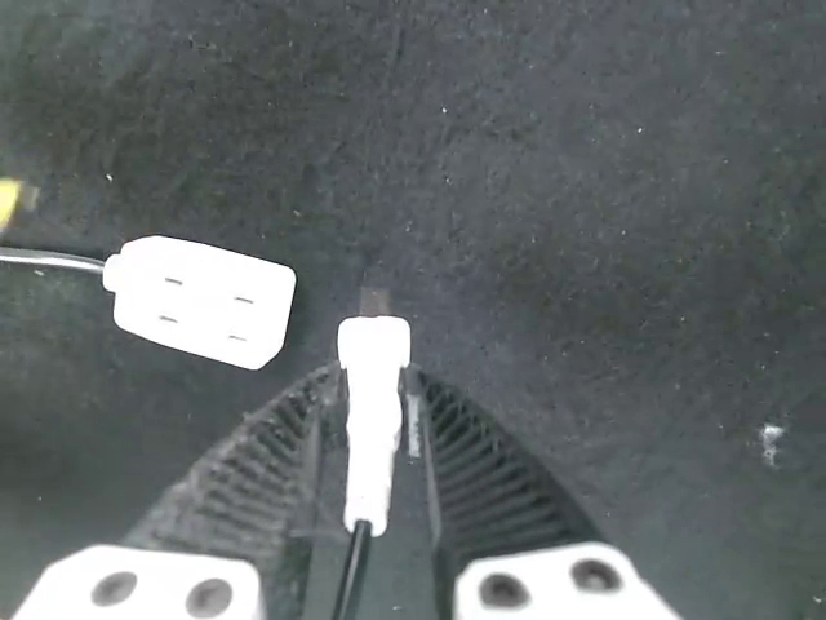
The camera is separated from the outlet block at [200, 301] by 183 millimeters.
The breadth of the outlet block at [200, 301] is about 34 millimeters.
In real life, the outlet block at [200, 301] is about 61 millimeters long.
